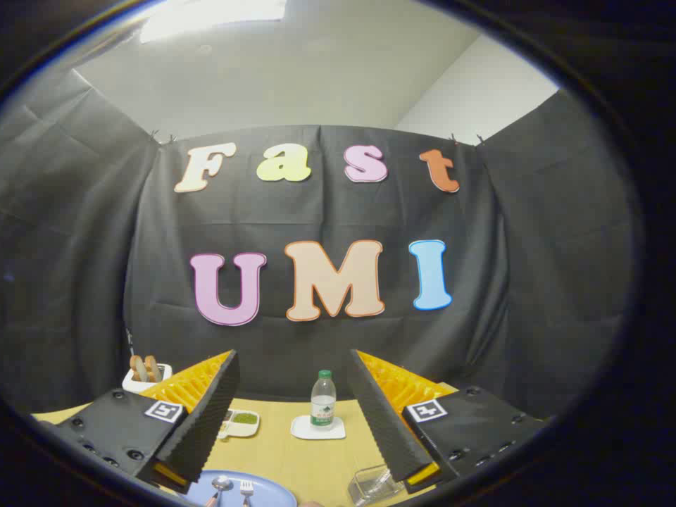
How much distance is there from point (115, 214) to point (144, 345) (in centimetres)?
63.2

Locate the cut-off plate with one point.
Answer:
[268, 486]

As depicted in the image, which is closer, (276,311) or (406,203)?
(276,311)

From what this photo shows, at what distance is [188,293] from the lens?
66.7 centimetres

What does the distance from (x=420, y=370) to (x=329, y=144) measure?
42.18 inches

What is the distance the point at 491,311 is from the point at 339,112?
1.779 m

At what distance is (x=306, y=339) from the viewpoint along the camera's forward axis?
69.1 cm

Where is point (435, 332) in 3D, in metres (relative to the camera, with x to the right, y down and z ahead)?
(0.362, 0.313, 0.735)

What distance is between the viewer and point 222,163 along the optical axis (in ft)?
2.644

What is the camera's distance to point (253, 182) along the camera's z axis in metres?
0.798

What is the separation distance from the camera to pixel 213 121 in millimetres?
1323

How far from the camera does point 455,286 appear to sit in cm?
78.5

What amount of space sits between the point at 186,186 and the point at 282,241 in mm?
510

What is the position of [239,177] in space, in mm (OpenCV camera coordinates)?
(-373, -346, 796)

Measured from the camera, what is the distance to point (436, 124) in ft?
3.941

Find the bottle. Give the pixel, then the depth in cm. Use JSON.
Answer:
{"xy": [322, 398], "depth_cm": 43.7}

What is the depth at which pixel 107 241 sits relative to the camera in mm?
555
